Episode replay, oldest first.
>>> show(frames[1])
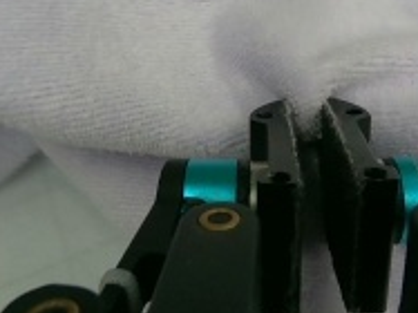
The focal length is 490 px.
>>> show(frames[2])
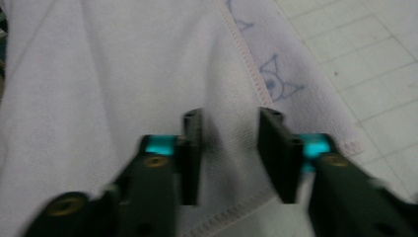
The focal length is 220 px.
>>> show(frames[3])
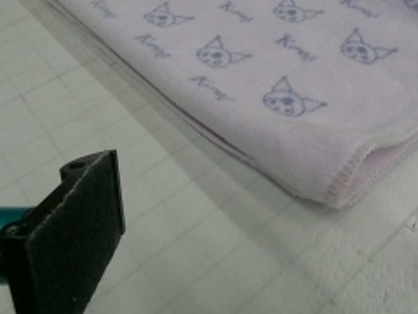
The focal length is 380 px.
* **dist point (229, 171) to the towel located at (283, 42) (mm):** 90
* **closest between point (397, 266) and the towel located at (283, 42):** point (397, 266)
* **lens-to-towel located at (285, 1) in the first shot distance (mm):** 125
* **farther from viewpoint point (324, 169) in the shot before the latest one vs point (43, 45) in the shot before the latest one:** point (43, 45) in the shot before the latest one
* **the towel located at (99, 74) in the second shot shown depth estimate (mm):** 148
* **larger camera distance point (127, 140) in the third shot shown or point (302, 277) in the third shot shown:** point (127, 140) in the third shot shown
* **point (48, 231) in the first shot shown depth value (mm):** 128
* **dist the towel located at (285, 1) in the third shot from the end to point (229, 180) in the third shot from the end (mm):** 63
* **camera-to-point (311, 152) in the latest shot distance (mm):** 153
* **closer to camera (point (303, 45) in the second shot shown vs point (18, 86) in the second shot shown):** point (303, 45) in the second shot shown
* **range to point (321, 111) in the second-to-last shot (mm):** 97
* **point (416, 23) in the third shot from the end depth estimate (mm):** 132
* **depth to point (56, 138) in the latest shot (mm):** 204
